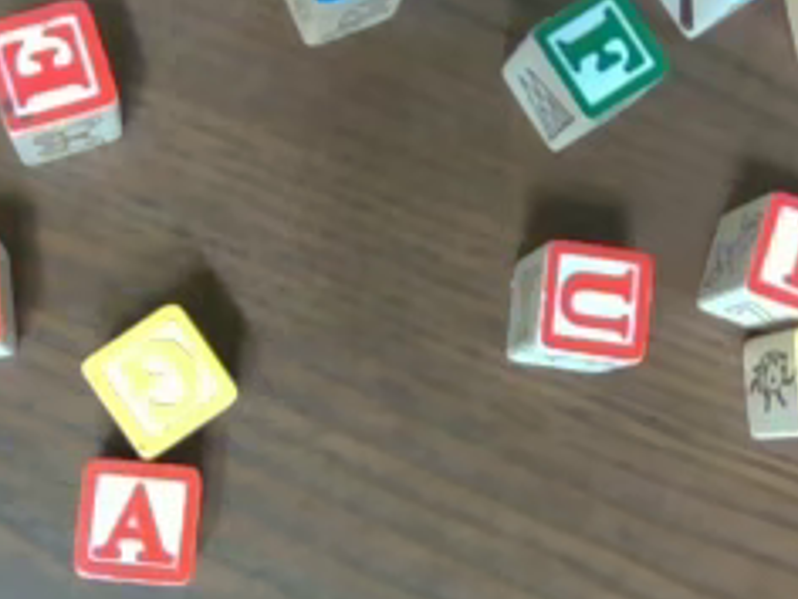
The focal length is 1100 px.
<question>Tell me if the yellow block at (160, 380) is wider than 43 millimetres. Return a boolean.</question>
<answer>false</answer>
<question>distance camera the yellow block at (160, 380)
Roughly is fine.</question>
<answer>11 inches</answer>
